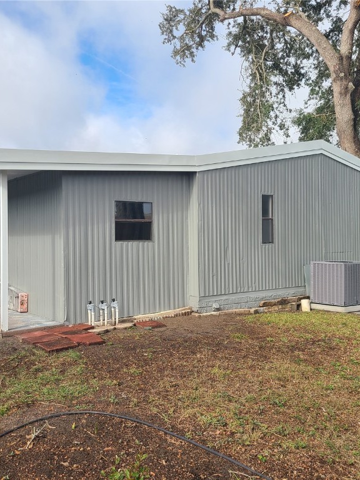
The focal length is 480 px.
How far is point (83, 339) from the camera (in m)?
6.20
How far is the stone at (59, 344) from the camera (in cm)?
587.4
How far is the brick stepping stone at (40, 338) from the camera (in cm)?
622.3
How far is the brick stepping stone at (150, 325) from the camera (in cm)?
725.9
